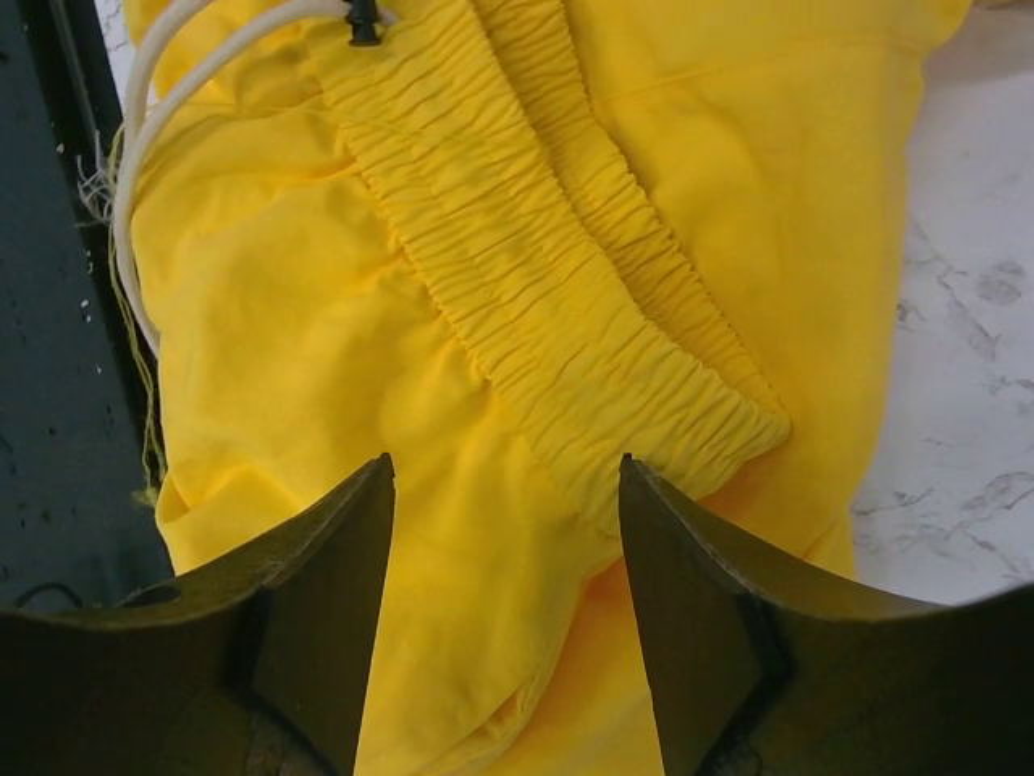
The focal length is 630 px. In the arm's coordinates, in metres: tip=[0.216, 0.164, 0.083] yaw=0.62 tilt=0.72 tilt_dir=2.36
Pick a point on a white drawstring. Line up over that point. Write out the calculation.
White drawstring: at (141, 130)
Going straight down, the gripper lands at: (517, 455)
Offset right in the picture ≈ -0.104 m
Offset up in the picture ≈ 0.087 m
Picture right, in the arm's axes = (cos(yaw), sin(yaw)) = (cos(0.62), sin(0.62)) = (0.814, 0.581)
Picture up, in the arm's axes = (-sin(yaw), cos(yaw)) = (-0.581, 0.814)
Move = offset right * picture right + offset up * picture up = -0.104 * (0.814, 0.581) + 0.087 * (-0.581, 0.814) = (-0.135, 0.010) m
Target = tip + move = (0.216, 0.164) + (-0.135, 0.010) = (0.081, 0.174) m
Length of the move = sqrt((-0.135)^2 + 0.010^2) = 0.135 m
Lined up already (within 0.02 m)? 0.135 >= 0.02, so no
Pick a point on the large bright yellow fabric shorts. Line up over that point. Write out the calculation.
Large bright yellow fabric shorts: at (458, 246)
Going straight down, the gripper lands at: (517, 455)
Offset right in the picture ≈ -0.018 m
Offset up in the picture ≈ 0.055 m
Picture right, in the arm's axes = (cos(yaw), sin(yaw)) = (cos(0.62), sin(0.62)) = (0.814, 0.581)
Picture up, in the arm's axes = (-sin(yaw), cos(yaw)) = (-0.581, 0.814)
Move = offset right * picture right + offset up * picture up = -0.018 * (0.814, 0.581) + 0.055 * (-0.581, 0.814) = (-0.047, 0.034) m
Target = tip + move = (0.216, 0.164) + (-0.047, 0.034) = (0.169, 0.198) m
Length of the move = sqrt((-0.047)^2 + 0.034^2) = 0.058 m
Lined up already (within 0.02 m)? 0.058 >= 0.02, so no
